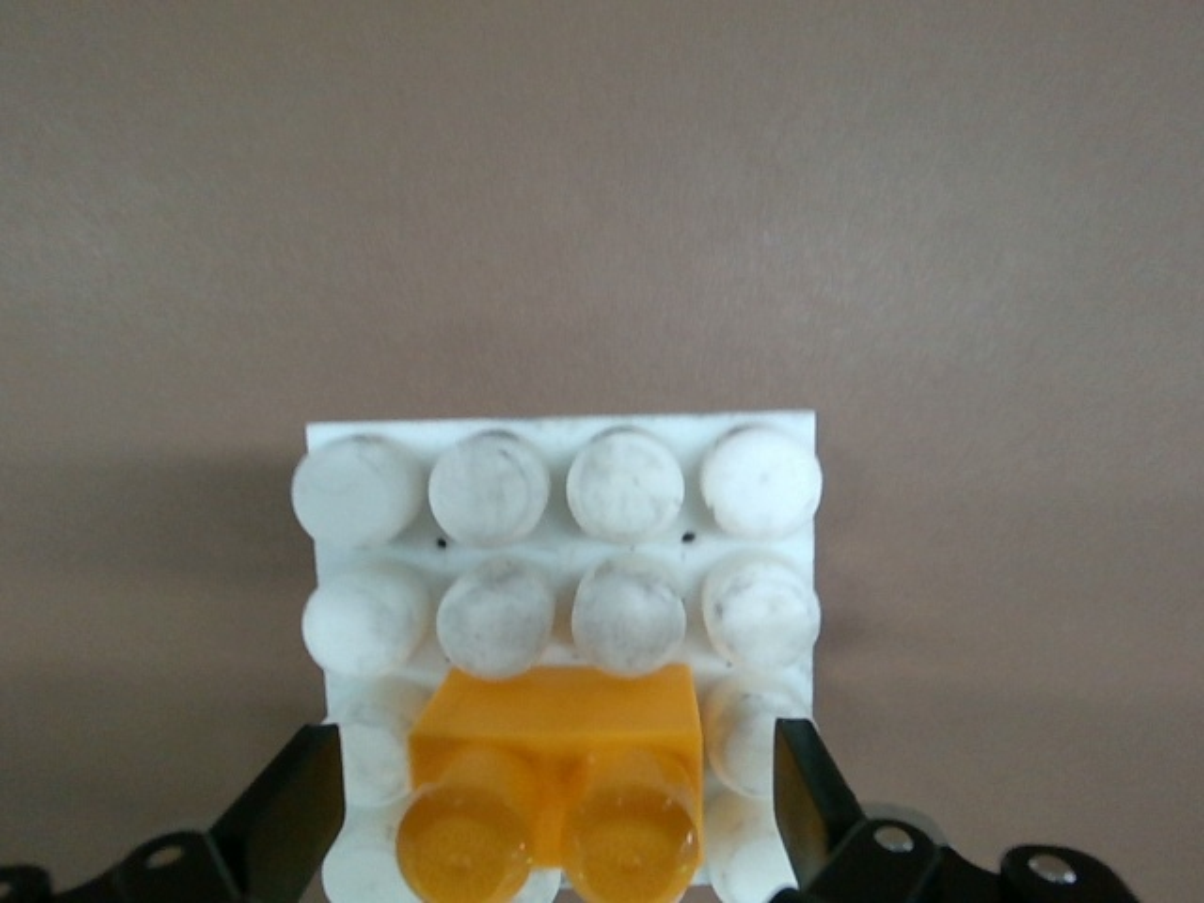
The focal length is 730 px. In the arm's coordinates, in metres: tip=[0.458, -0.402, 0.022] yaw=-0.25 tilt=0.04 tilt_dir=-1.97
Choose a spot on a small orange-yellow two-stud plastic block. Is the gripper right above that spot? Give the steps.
Small orange-yellow two-stud plastic block: at (567, 770)
Where the gripper would land: (562, 735)
Gap right in the picture ≈ 0.002 m
Gap up in the picture ≈ 0.003 m
Picture right, in the arm's axes = (cos(yaw), sin(yaw)) = (cos(-0.25), sin(-0.25)) = (0.969, -0.247)
Picture up, in the arm's axes = (-sin(yaw), cos(yaw)) = (0.247, 0.969)
Move = gap right · picture right + gap up · picture up = 0.002 · (0.969, -0.247) + 0.003 · (0.247, 0.969) = (0.003, 0.002) m
New position = tip + move = (0.458, -0.402) + (0.003, 0.002) = (0.461, -0.400) m
Length of the move = √(0.003² + 0.002²) = 0.004 m
Lined up (within 0.02 m)? 0.004 < 0.02, so yes
